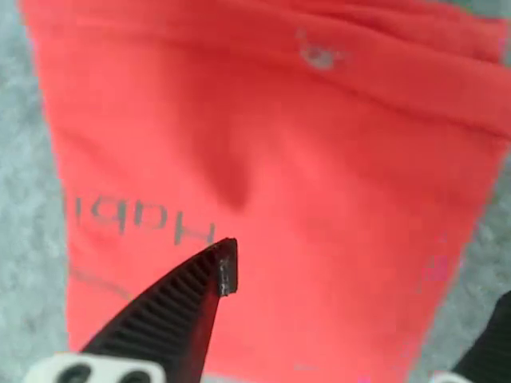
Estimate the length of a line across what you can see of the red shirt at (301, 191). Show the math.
Physical span ≈ 17.8 cm
Endpoints: (65, 191), (489, 191)
Span in the image = 489 - 65 = 424 px
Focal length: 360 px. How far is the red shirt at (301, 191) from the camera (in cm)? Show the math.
Distance = focal length · physical span / span in the image = 360 · 17.8 / 424 = 15.1 cm
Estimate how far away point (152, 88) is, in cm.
13.2
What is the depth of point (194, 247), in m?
0.157
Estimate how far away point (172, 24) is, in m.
0.129
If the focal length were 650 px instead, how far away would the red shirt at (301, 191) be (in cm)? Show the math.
Distance = focal length · physical span / span in the image = 650 · 17.8 / 424 = 27.3 cm
